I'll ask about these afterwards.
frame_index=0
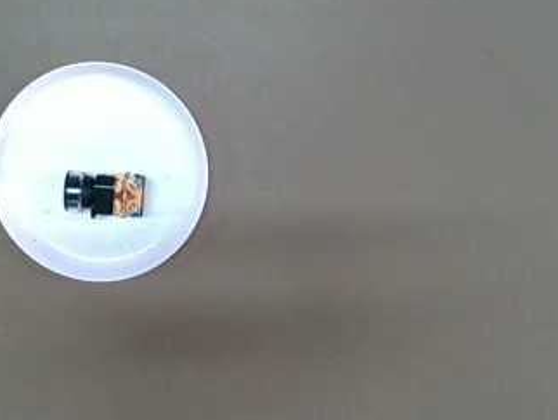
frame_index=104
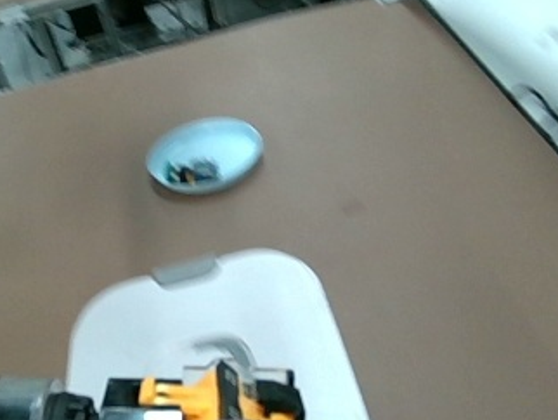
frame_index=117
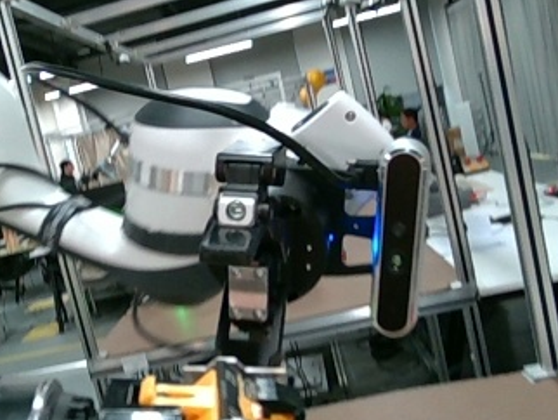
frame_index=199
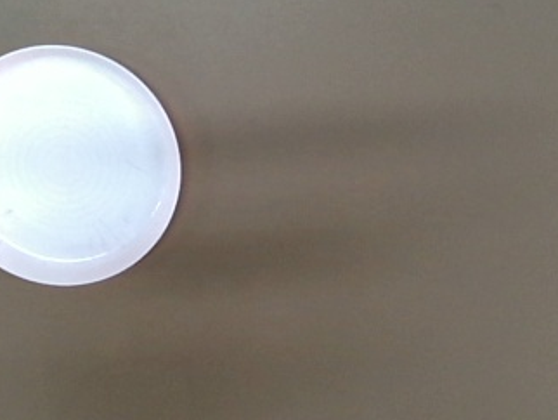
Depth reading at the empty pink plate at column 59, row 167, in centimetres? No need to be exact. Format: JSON {"estimate_cm": 51}
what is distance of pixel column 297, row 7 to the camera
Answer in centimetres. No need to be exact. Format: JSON {"estimate_cm": 49}
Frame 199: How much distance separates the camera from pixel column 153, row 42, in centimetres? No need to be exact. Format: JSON {"estimate_cm": 49}
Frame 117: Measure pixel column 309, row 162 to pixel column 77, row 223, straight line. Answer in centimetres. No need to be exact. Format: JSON {"estimate_cm": 22}
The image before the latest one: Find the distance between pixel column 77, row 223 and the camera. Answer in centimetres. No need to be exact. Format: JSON {"estimate_cm": 50}
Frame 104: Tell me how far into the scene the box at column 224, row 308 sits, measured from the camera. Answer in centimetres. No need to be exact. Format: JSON {"estimate_cm": 60}
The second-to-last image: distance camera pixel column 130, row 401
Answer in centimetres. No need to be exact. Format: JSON {"estimate_cm": 13}
